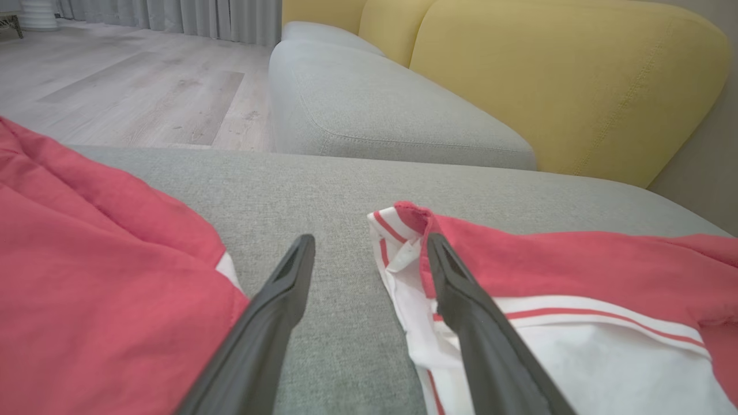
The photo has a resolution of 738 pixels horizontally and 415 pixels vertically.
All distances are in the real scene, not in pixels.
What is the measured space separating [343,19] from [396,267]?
2.699m

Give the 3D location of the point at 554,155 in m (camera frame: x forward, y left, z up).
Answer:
(0.662, -0.445, 0.155)

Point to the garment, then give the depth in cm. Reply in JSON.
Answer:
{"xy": [576, 271], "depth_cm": 16.3}

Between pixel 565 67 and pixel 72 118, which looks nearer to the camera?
pixel 565 67

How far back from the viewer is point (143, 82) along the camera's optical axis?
141.9 centimetres

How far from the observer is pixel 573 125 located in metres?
0.619

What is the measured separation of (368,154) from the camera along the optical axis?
487mm

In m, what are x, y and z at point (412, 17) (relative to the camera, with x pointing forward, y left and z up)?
(1.381, -0.219, 1.017)

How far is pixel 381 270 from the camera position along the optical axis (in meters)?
0.160

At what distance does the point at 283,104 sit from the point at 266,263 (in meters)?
0.653

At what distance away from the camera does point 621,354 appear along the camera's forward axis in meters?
0.129

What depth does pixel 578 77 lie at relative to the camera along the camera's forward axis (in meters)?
0.608

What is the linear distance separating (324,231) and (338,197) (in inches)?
1.86

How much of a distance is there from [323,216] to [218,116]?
131.1 centimetres

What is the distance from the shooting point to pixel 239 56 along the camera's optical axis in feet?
7.639

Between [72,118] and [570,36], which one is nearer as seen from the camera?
[570,36]

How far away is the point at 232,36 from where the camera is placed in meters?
2.823

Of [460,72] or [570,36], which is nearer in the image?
[570,36]
